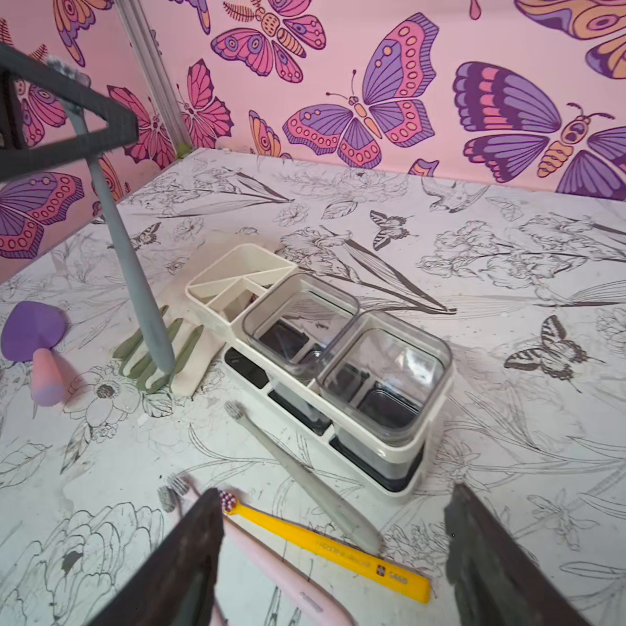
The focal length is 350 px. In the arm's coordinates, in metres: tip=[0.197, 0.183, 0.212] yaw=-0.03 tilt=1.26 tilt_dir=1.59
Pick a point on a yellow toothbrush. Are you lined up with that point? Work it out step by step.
Yellow toothbrush: pixel (393, 577)
Going straight down, the gripper lands at: (380, 620)
Offset right in the picture ≈ 0.011 m
Offset up in the picture ≈ 0.020 m
Picture right, in the arm's axes = (cos(yaw), sin(yaw)) = (cos(-0.03), sin(-0.03)) = (1.000, -0.030)
Picture up, in the arm's axes = (-sin(yaw), cos(yaw)) = (0.030, 1.000)
Move = offset right * picture right + offset up * picture up = 0.011 * (1.000, -0.030) + 0.020 * (0.030, 1.000) = (0.012, 0.020) m
Goal = tip + move = (0.197, 0.183) + (0.012, 0.020) = (0.209, 0.203) m
Length of the move = sqrt(0.012^2 + 0.020^2) = 0.023 m
Lined up (within 0.02 m)? 0.023 >= 0.02, so no
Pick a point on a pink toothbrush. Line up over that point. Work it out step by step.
Pink toothbrush: pixel (299, 590)
Going straight down, the gripper lands at: (380, 620)
Offset right in the picture ≈ -0.055 m
Offset up in the picture ≈ 0.015 m
Picture right, in the arm's axes = (cos(yaw), sin(yaw)) = (cos(-0.03), sin(-0.03)) = (1.000, -0.030)
Picture up, in the arm's axes = (-sin(yaw), cos(yaw)) = (0.030, 1.000)
Move = offset right * picture right + offset up * picture up = -0.055 * (1.000, -0.030) + 0.015 * (0.030, 1.000) = (-0.055, 0.017) m
Goal = tip + move = (0.197, 0.183) + (-0.055, 0.017) = (0.142, 0.200) m
Length of the move = sqrt((-0.055)^2 + 0.017^2) = 0.058 m
Already lined up (within 0.02 m)? 0.058 >= 0.02, so no
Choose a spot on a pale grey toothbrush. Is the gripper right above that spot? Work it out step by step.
Pale grey toothbrush: pixel (355, 527)
Going straight down, the gripper lands at: (380, 620)
Offset right in the picture ≈ -0.015 m
Offset up in the picture ≈ 0.051 m
Picture right, in the arm's axes = (cos(yaw), sin(yaw)) = (cos(-0.03), sin(-0.03)) = (1.000, -0.030)
Picture up, in the arm's axes = (-sin(yaw), cos(yaw)) = (0.030, 1.000)
Move = offset right * picture right + offset up * picture up = -0.015 * (1.000, -0.030) + 0.051 * (0.030, 1.000) = (-0.013, 0.051) m
Goal = tip + move = (0.197, 0.183) + (-0.013, 0.051) = (0.184, 0.234) m
Length of the move = sqrt((-0.013)^2 + 0.051^2) = 0.053 m
Lined up (within 0.02 m)? 0.053 >= 0.02, so no
